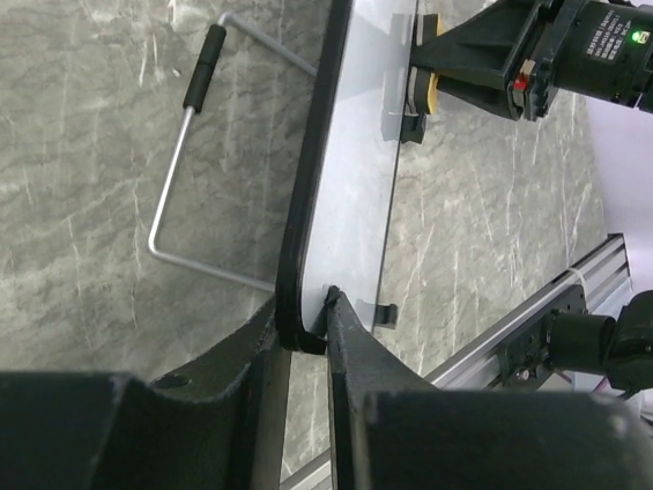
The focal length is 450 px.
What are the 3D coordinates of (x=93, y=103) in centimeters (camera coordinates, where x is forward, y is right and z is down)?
(22.4, -11.6, -7.0)

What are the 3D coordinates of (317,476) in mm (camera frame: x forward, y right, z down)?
(299, -6, 154)

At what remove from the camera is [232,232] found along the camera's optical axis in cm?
26.9

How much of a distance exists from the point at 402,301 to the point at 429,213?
0.082 metres

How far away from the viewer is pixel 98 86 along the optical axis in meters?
0.226

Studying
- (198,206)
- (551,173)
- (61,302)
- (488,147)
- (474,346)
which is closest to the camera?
(61,302)

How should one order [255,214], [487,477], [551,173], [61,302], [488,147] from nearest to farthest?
1. [487,477]
2. [61,302]
3. [255,214]
4. [488,147]
5. [551,173]

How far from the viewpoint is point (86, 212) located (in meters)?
0.219

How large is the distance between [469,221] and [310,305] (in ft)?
1.122

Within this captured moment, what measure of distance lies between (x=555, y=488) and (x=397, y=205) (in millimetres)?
338

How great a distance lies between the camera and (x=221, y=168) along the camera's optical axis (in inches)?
10.48

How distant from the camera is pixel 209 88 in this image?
0.264m

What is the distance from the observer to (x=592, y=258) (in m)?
0.609

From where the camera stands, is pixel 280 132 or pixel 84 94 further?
pixel 280 132

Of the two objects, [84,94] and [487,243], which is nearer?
[84,94]

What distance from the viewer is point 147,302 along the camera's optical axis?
0.236m

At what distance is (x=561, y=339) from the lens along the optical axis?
1.549 ft

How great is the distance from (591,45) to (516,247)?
23.7cm

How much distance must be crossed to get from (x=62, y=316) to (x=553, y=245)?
1.681ft

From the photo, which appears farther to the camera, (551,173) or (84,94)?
(551,173)

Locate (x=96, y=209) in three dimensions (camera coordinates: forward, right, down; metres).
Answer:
(0.222, -0.113, -0.017)

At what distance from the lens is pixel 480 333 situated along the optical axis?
1.413ft

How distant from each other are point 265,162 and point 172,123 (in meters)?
0.061
